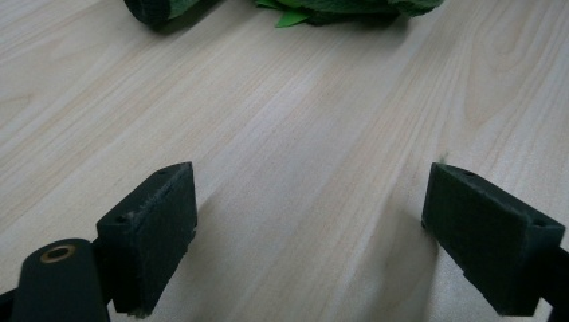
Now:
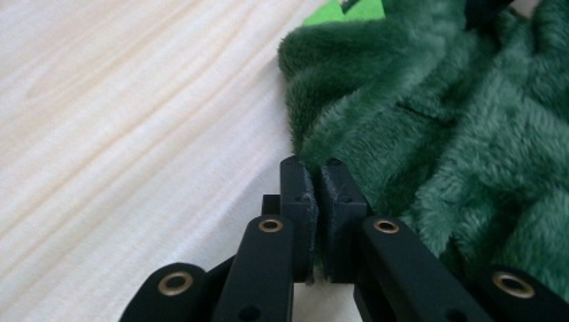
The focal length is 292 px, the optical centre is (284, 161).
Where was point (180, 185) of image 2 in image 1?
out of view
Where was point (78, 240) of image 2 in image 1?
out of view
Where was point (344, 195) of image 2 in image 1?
on the gripper
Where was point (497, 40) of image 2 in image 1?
out of view
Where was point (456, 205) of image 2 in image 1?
out of view
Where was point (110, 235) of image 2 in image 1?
out of view
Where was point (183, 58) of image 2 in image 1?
out of view
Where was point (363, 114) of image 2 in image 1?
out of view
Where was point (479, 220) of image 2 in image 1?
out of view
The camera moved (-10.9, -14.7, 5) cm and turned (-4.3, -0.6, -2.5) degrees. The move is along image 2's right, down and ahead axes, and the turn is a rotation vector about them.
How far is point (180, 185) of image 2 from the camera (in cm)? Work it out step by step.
Same point in image 1: out of view, so can't triangulate
Estimated depth ≈ 11.9 cm
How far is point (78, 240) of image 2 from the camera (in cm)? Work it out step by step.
Same point in image 1: out of view, so can't triangulate
Estimated depth ≈ 11.0 cm
